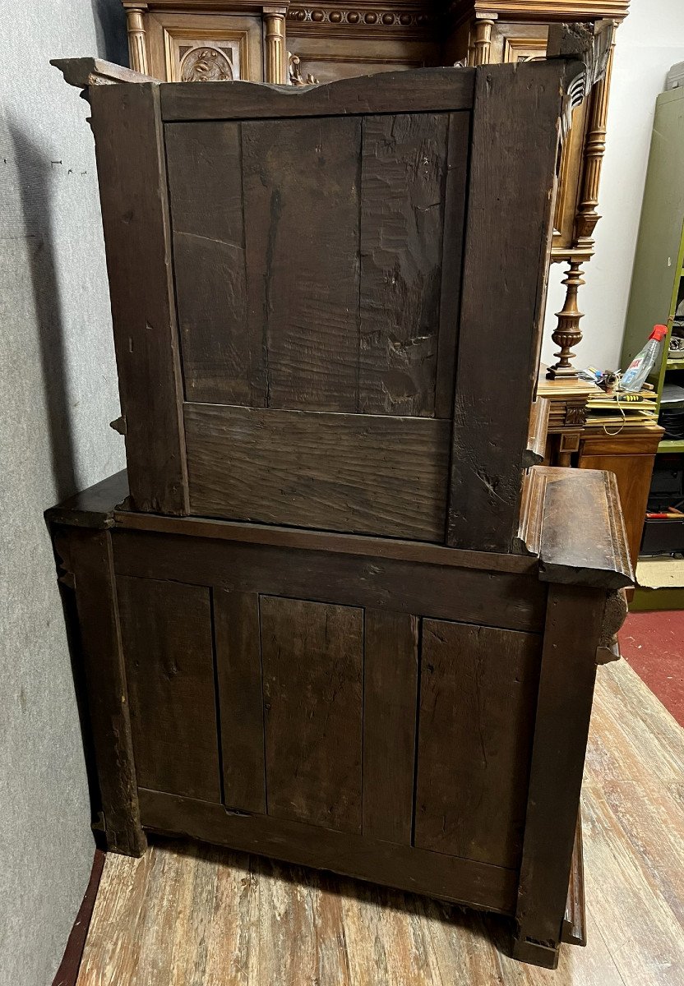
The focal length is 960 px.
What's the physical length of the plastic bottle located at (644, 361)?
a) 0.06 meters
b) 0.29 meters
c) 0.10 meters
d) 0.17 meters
b)
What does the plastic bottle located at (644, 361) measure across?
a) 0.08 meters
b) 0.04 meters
a)
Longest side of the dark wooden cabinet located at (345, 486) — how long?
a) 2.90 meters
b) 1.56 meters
b)
